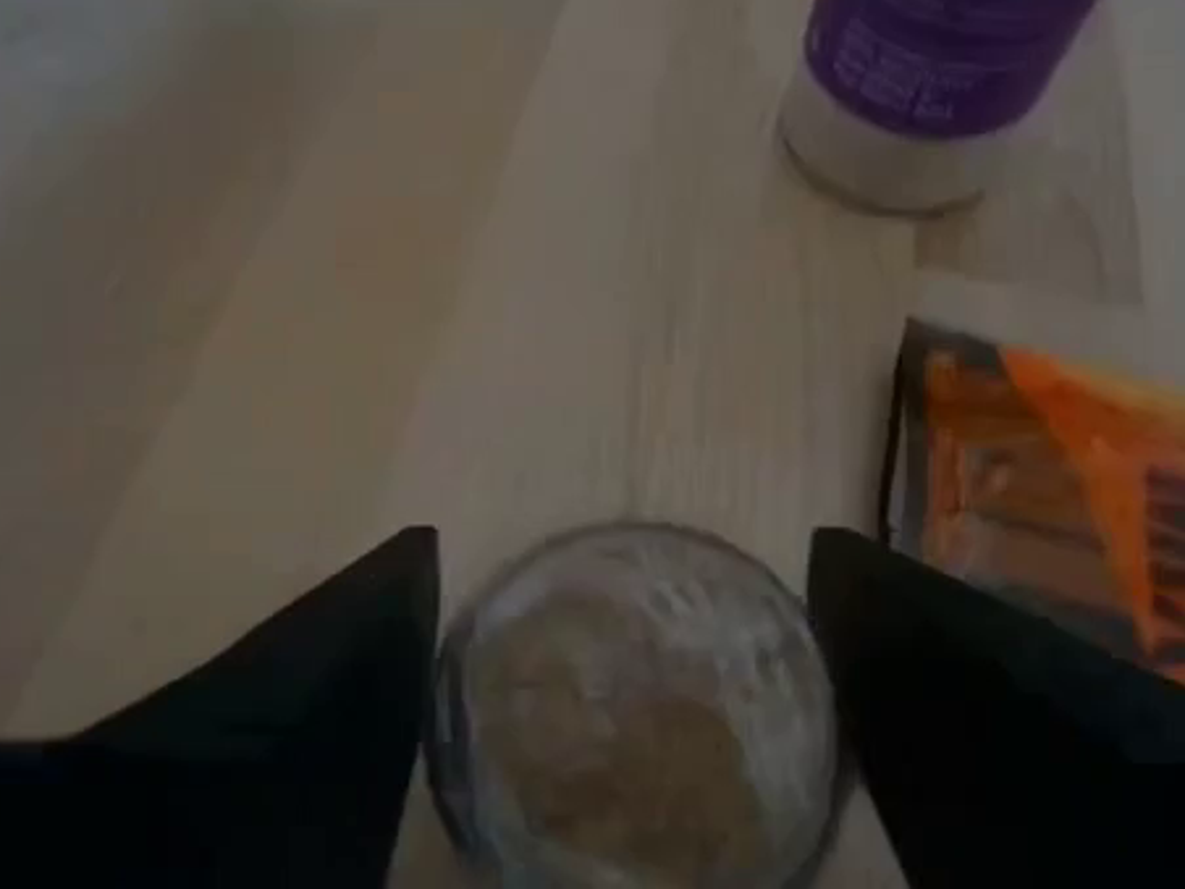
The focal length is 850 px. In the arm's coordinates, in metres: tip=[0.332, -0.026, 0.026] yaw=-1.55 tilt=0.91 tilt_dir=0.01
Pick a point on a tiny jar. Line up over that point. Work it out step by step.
Tiny jar: pixel (630, 709)
Spot straight below the gripper: (629, 573)
Offset right in the image ≈ -0.002 m
Offset up in the image ≈ -0.020 m
Image right, in the arm's axes = (cos(yaw), sin(yaw)) = (cos(-1.55), sin(-1.55)) = (0.021, -1.000)
Image up, in the arm's axes = (-sin(yaw), cos(yaw)) = (1.000, 0.021)
Move = offset right × image right + offset up × image up = -0.002 × (0.021, -1.000) + (-0.020) × (1.000, 0.021) = (-0.020, 0.002) m
Target = tip + move = (0.332, -0.026) + (-0.020, 0.002) = (0.312, -0.024) m
Length of the move = √((-0.020)² + 0.002²) = 0.02010 m
Already lined up (within 0.02 m)? 0.02010 ≥ 0.02, so no
